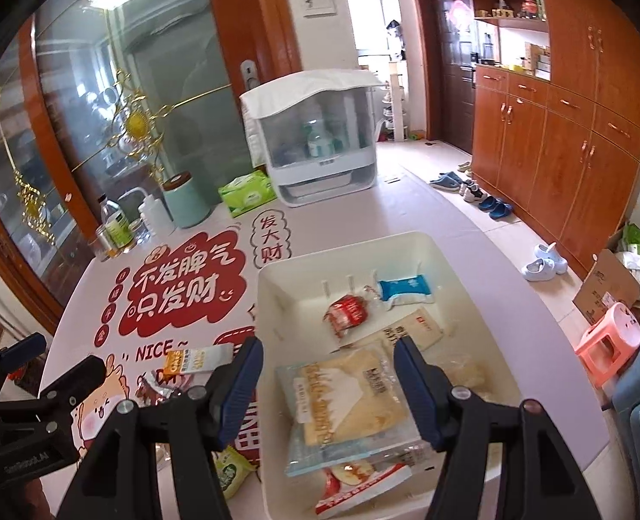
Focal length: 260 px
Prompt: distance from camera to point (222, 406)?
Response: 6.9 cm

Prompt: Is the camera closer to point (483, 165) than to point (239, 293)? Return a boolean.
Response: False

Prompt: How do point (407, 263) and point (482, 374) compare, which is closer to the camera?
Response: Point (482, 374)

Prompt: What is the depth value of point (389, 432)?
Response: 18.4 cm

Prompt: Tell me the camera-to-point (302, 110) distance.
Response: 46.6 cm

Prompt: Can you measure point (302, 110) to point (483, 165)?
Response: 182.5 cm

